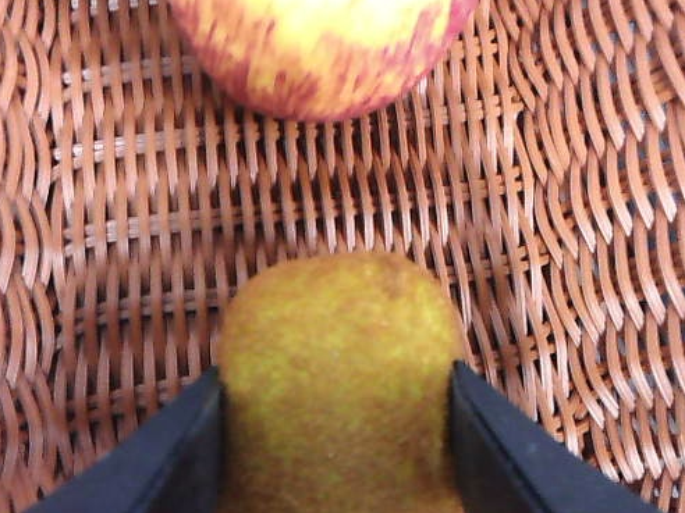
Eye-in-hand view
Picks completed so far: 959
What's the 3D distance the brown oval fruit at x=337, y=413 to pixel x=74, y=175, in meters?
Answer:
0.100 m.
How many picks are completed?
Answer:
959 picks
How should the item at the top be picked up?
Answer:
gently, to avoid bruising it
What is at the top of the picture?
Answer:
a red-and-yellow apple
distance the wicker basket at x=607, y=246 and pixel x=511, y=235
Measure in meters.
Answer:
0.025 m.
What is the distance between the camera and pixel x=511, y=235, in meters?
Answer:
0.174 m.
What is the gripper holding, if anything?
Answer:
A rounded brownish-yellow fruit is between its dark fingers.
